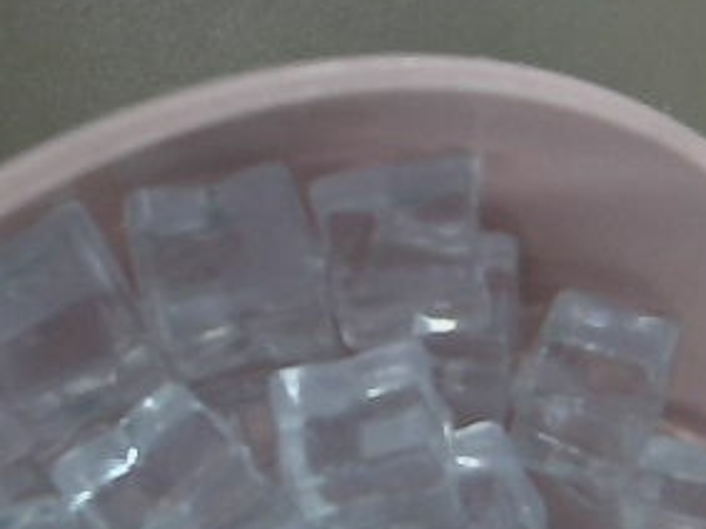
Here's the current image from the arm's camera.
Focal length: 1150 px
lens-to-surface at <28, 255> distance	14.1 cm.
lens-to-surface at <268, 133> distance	13.2 cm.
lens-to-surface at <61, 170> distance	9.9 cm.
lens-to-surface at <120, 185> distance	14.0 cm.
